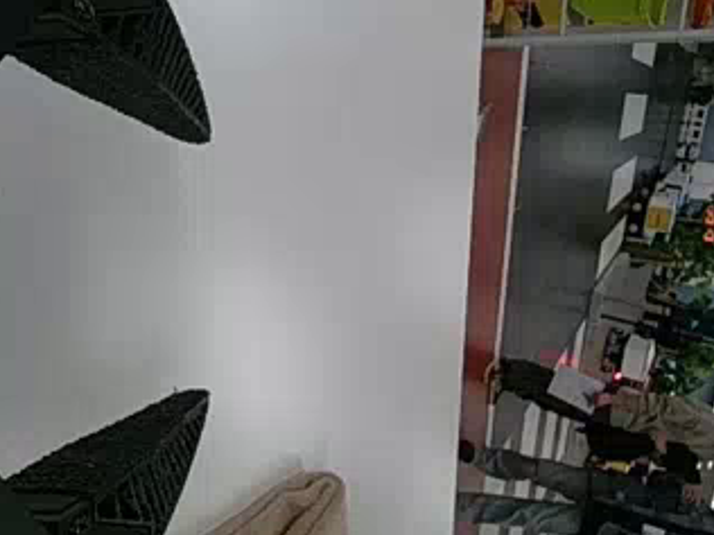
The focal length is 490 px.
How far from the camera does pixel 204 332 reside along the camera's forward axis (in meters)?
0.307

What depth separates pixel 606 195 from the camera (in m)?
5.204

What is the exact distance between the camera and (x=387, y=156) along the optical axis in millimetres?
420

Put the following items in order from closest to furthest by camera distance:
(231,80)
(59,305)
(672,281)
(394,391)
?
(59,305) → (231,80) → (394,391) → (672,281)

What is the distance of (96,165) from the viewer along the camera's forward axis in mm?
238

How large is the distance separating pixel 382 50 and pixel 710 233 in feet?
25.268

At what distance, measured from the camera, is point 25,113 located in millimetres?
213

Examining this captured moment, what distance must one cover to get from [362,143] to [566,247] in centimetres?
433.0

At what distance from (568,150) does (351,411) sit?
3.928m

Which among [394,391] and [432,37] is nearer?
[432,37]

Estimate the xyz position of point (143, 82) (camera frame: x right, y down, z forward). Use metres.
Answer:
(-0.062, -0.055, 0.150)

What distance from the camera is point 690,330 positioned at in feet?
20.719

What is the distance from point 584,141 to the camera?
161.09 inches

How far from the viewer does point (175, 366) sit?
29.6 centimetres

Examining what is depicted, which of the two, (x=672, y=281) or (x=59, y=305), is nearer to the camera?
(x=59, y=305)

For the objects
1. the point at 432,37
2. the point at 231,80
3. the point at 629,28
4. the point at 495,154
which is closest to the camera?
the point at 231,80

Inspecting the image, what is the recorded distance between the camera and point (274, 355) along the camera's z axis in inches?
14.20

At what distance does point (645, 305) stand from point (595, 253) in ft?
7.080

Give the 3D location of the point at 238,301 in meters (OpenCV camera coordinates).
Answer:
(-0.075, 0.022, 0.324)

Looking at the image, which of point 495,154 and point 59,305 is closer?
point 59,305

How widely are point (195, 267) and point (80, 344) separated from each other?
0.230 ft

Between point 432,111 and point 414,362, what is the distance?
0.869 feet

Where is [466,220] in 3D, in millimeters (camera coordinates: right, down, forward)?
(131, -56, 572)
